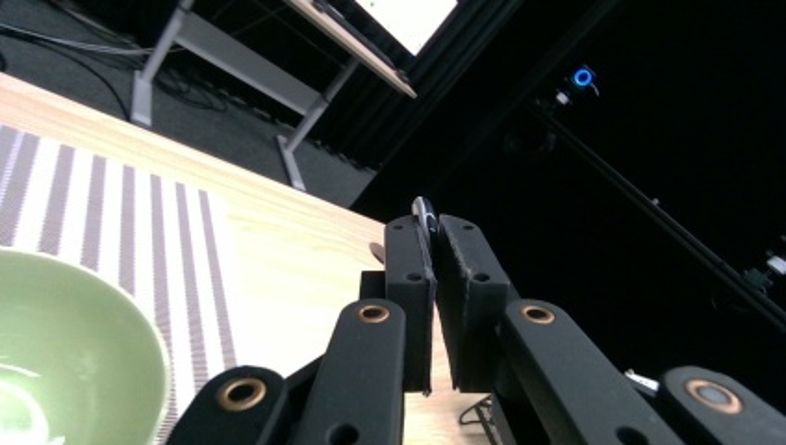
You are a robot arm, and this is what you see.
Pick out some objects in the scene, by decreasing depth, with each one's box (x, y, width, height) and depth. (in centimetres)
- black curtain: [311, 0, 212, 169], 263.0 cm
- desk with metal legs: [132, 0, 283, 191], 168.3 cm
- black curtain: [352, 0, 271, 221], 167.2 cm
- camera with blue light: [567, 65, 28, 28], 155.8 cm
- striped placemat: [0, 124, 235, 319], 32.8 cm
- green bowl: [0, 247, 171, 198], 19.7 cm

